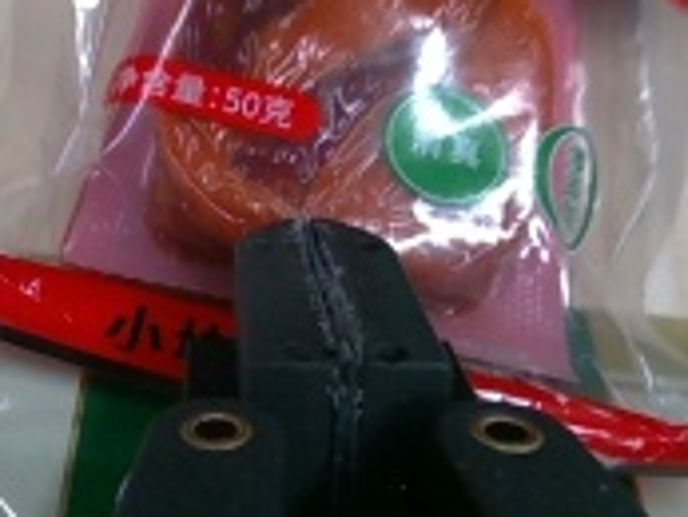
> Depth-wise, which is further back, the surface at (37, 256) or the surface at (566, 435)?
the surface at (37, 256)
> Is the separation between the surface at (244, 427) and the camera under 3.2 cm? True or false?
false
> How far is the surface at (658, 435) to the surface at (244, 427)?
6.7 cm
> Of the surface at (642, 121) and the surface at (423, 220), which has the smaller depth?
the surface at (423, 220)
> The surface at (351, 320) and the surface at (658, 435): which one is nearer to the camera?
the surface at (351, 320)
